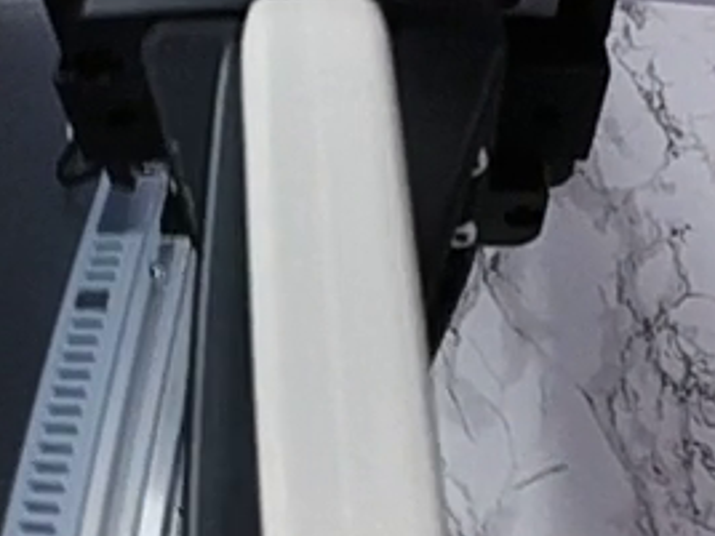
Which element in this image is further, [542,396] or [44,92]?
[44,92]

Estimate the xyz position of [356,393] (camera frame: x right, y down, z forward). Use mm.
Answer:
(0, 8, 60)

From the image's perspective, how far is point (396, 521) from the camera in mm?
57

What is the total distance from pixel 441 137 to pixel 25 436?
0.375 meters

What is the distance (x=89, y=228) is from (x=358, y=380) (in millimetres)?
499

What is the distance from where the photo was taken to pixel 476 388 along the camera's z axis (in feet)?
1.499

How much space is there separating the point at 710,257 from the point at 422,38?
0.427 m

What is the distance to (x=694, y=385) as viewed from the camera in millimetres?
455

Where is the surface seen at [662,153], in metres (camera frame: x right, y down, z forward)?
(0.196, -0.074, 0.567)

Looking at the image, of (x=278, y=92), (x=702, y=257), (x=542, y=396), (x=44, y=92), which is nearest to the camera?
(x=278, y=92)

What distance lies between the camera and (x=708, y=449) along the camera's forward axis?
43.0 cm

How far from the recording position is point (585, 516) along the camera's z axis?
0.409 m

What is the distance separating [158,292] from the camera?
0.500m

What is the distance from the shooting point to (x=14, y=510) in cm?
41.5

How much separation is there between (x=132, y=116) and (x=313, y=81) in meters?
0.105

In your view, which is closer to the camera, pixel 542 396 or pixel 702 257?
pixel 542 396

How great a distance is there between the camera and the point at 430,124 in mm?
129

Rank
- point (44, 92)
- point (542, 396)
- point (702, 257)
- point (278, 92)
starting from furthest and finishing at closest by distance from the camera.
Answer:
point (44, 92) → point (702, 257) → point (542, 396) → point (278, 92)

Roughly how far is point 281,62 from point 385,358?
0.026 metres

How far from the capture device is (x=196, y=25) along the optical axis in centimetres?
13.7

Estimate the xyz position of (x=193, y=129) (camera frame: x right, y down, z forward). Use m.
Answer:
(-0.023, -0.020, 0.128)

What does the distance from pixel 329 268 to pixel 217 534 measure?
0.81 inches
